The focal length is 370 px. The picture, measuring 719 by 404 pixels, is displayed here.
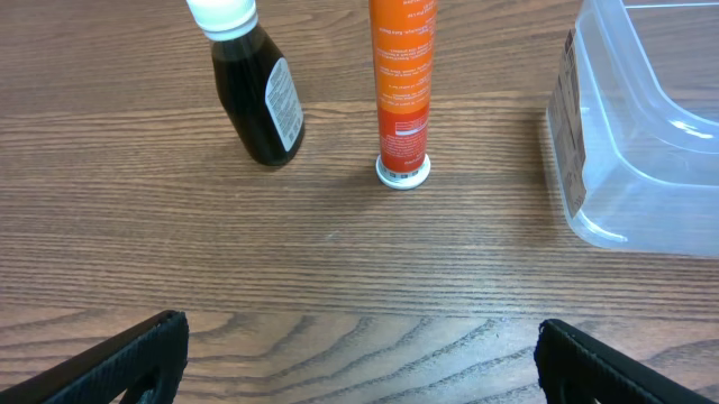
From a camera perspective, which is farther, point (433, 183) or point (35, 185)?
point (35, 185)

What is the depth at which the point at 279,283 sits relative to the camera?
8.04 inches

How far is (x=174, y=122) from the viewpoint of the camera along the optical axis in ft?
0.93

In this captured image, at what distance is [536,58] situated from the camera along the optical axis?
0.922ft

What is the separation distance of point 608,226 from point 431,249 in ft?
0.28

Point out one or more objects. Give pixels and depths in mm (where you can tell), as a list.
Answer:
- white cap (225, 14)
- orange tube (402, 91): 167 mm

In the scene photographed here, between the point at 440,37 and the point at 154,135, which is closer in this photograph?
the point at 154,135

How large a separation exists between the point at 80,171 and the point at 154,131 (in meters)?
0.06

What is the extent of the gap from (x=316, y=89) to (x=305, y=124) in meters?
0.04

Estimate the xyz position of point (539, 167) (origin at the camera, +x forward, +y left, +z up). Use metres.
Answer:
(0.228, -0.112, 0.022)

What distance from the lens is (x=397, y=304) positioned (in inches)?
7.54

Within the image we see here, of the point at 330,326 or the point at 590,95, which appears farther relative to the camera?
the point at 330,326

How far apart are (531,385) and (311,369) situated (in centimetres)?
10.3

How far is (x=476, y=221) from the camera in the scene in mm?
213

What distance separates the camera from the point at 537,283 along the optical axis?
19.0 cm

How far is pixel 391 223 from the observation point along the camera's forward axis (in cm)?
21.7

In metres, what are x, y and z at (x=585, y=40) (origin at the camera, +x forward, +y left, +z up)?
(0.164, -0.102, 0.074)

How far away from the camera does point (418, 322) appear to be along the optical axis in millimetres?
185
